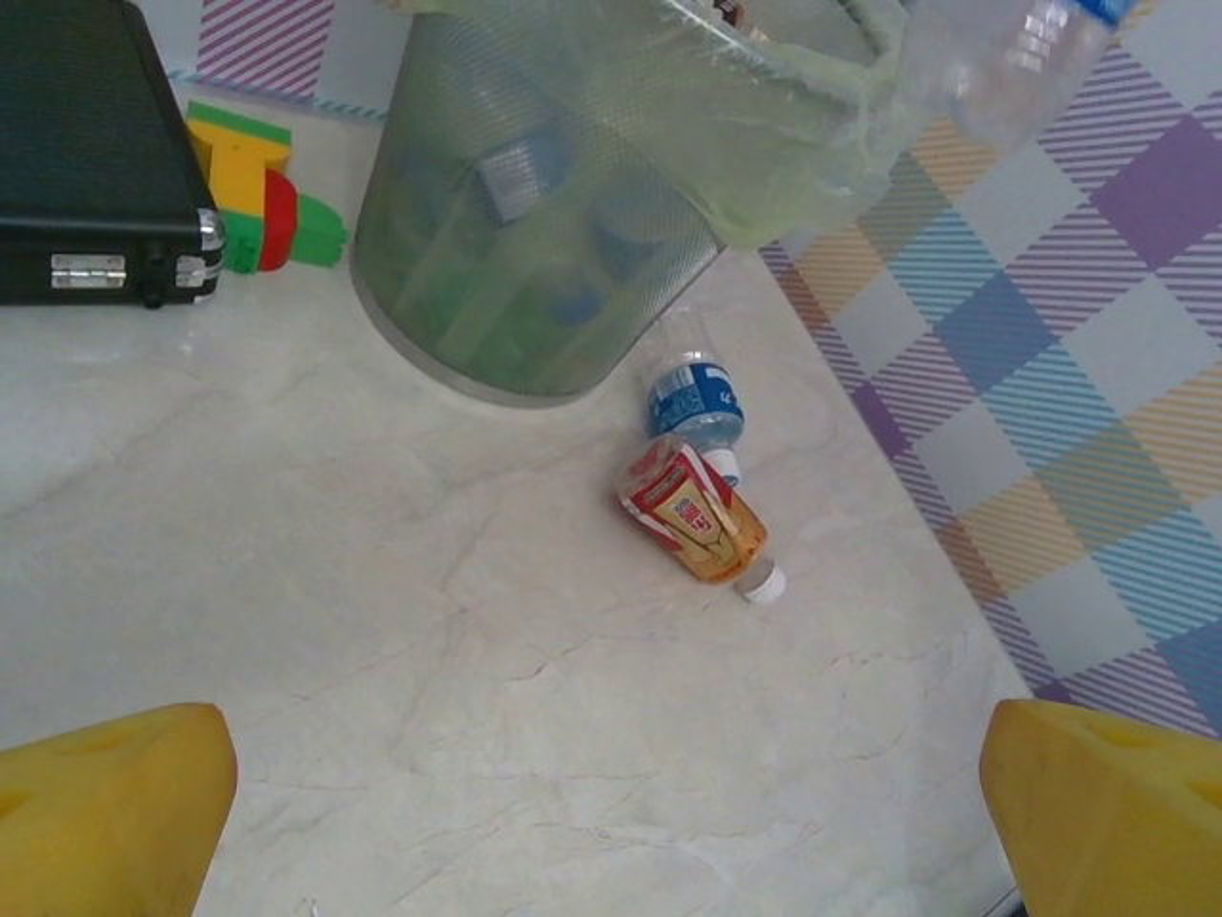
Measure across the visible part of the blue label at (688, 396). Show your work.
Actual span: about 6.2 cm
Opposite edges: (649, 405), (732, 387)
Apparent span = sqrt((732 - 649)^2 + (405 - 387)^2) = 85 px
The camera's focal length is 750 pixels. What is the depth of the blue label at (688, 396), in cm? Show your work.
Depth = focal length * actual span / apparent span = 750 * 6.2 / 85 = 54.7 cm
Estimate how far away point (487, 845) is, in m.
0.36
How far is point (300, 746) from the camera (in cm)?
34.2
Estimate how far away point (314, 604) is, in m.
0.38
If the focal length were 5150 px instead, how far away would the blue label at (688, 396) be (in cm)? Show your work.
Depth = focal length * actual span / apparent span = 5150 * 6.2 / 85 = 375.6 cm
